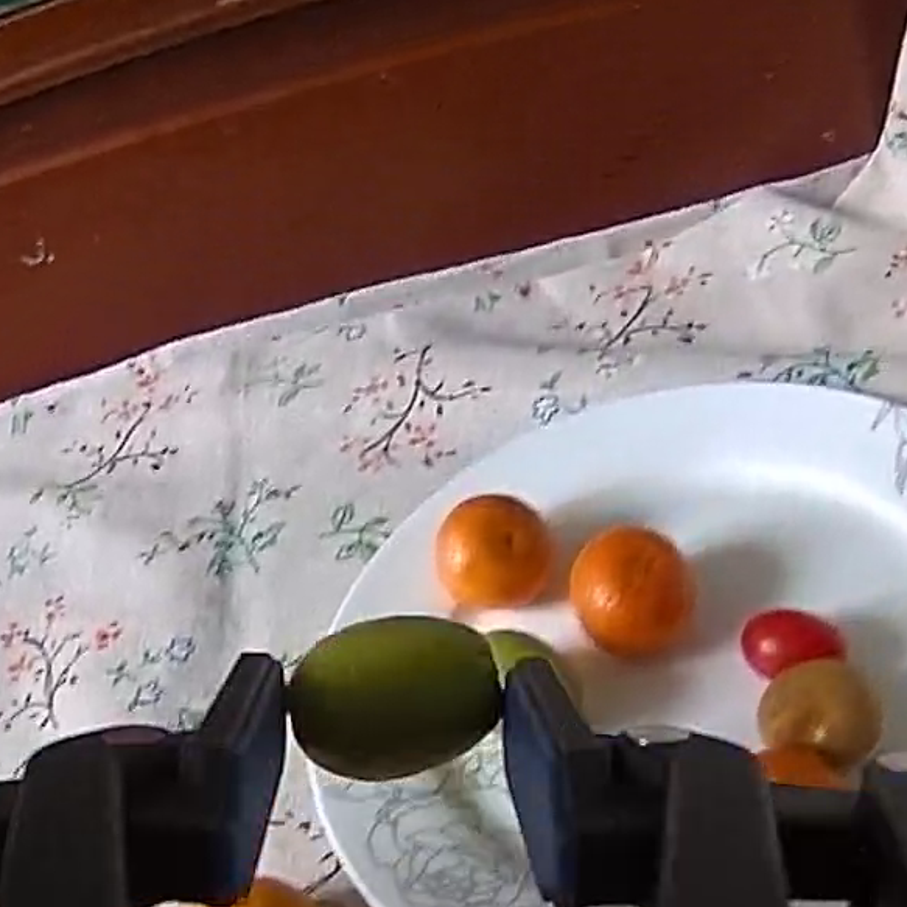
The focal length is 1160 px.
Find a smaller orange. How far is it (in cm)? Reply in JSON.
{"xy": [493, 542], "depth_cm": 31.1}
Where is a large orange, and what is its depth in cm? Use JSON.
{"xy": [632, 584], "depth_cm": 28.5}
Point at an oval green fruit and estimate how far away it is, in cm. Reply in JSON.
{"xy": [389, 696], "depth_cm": 13.4}
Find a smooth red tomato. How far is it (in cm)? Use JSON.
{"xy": [778, 640], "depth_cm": 26.8}
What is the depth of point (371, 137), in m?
0.42
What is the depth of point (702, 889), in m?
0.07
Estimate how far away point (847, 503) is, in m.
0.31
